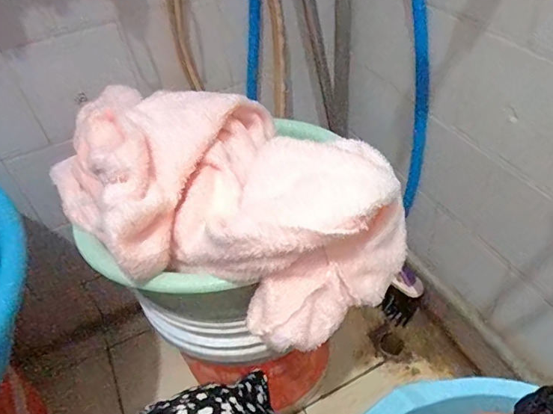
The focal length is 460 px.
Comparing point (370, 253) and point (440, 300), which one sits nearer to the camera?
point (370, 253)

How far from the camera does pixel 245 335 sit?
0.571 meters

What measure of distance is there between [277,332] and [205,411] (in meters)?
0.091

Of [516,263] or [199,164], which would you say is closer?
[199,164]

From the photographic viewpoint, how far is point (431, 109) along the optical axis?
651 mm

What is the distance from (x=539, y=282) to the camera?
590mm

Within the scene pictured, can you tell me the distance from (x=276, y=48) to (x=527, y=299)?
1.724ft

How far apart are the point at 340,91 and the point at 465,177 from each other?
261mm

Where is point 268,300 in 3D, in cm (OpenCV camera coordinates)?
(-0.7, 8.5, 41.9)

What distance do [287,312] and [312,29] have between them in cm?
48.9

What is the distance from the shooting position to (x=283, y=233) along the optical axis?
1.201 feet

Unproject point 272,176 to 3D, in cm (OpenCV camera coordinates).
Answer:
(-0.4, -2.7, 40.4)

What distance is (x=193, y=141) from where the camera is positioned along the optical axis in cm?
47.9

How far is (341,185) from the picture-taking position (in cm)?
37.9

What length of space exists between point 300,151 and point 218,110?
14.1 cm

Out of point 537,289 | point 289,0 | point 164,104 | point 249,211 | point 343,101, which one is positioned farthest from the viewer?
point 343,101

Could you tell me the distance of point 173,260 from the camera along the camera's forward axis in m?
0.471

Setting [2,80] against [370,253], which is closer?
[370,253]

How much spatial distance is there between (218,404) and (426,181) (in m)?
0.509

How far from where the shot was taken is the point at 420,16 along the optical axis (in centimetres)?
58.9

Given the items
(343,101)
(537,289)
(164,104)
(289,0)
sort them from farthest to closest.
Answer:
(343,101)
(289,0)
(537,289)
(164,104)

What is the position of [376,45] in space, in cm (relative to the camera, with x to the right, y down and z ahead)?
(16.2, -26.4, 73.7)

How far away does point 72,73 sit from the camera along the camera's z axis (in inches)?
26.88
